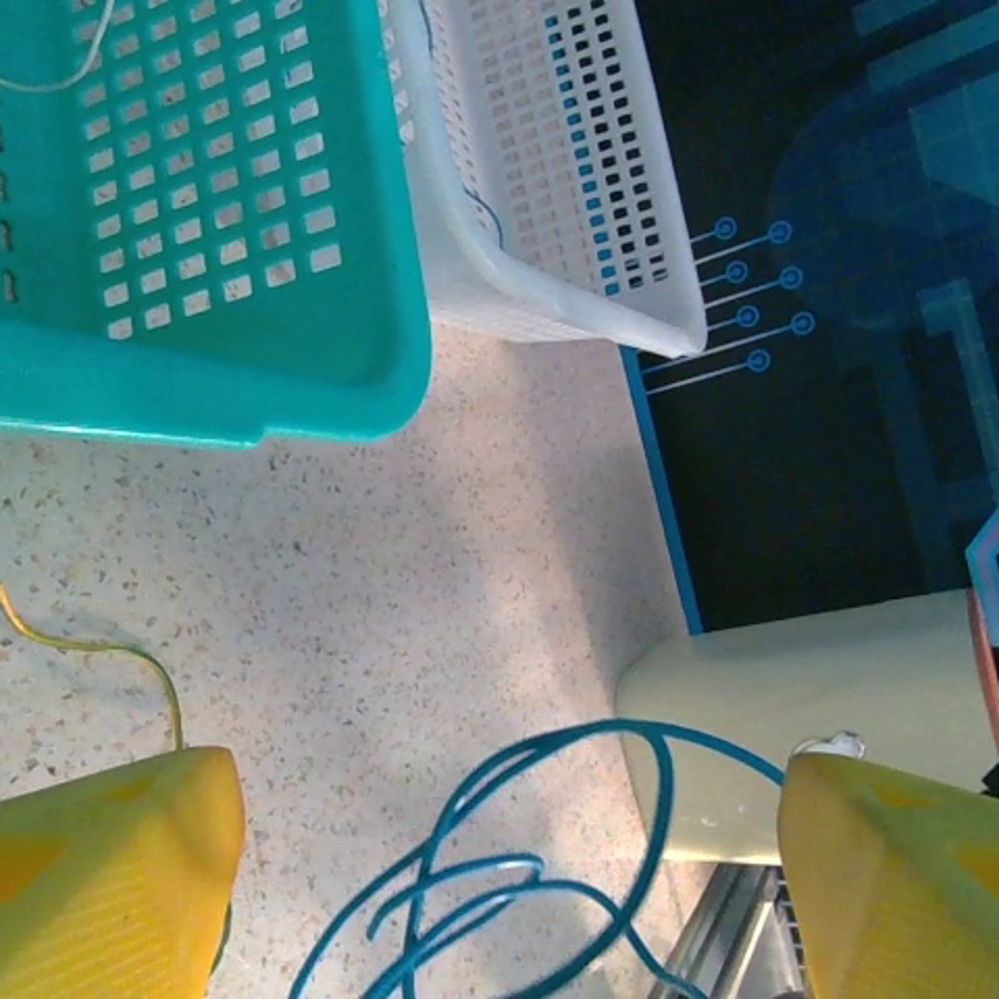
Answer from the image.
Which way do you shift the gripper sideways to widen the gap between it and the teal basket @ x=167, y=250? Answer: right
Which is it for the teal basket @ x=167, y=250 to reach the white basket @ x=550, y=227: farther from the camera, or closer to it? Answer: farther
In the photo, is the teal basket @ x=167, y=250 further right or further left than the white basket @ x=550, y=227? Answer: left
